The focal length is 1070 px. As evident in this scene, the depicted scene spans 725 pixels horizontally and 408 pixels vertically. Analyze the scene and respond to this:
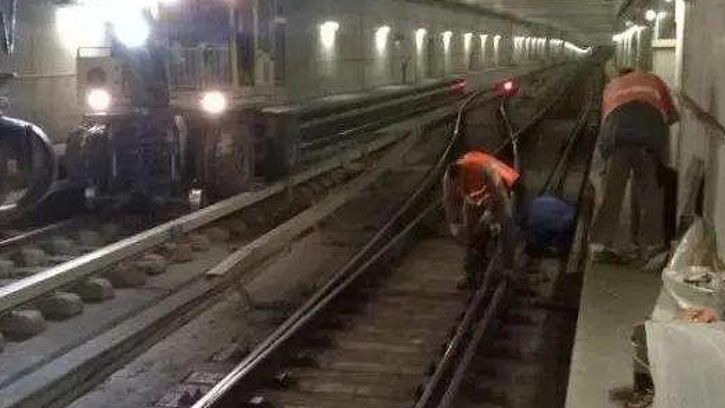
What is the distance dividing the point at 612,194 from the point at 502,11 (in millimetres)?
34755

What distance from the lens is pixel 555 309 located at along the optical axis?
9834 millimetres

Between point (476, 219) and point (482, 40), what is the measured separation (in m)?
38.0

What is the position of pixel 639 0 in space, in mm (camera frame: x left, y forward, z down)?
(-7369, 28411, -5402)

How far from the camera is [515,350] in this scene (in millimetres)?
8429

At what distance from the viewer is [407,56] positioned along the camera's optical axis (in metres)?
33.4

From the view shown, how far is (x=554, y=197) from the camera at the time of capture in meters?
13.1

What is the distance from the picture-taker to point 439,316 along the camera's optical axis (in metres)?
9.31

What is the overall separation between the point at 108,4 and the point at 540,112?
9598 mm

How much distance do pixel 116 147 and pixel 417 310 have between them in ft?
18.8

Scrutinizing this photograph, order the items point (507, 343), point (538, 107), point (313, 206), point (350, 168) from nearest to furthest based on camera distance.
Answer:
point (507, 343) < point (313, 206) < point (350, 168) < point (538, 107)

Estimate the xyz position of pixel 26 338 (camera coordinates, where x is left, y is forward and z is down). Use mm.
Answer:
(2663, 8499, 1065)

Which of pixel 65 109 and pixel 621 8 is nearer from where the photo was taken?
pixel 65 109

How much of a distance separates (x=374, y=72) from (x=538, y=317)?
20751 mm

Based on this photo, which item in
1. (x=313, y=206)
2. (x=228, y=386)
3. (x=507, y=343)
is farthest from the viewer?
(x=313, y=206)

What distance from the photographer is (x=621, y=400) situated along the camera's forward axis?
246 inches

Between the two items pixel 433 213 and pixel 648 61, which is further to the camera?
pixel 648 61

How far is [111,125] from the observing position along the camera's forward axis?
535 inches

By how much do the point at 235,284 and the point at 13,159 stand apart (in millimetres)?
2374

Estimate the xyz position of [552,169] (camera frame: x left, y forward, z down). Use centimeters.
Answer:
(-295, 1660, -54)

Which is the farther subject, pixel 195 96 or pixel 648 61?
pixel 648 61

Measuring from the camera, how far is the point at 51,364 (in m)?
7.78

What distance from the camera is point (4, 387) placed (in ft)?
24.1
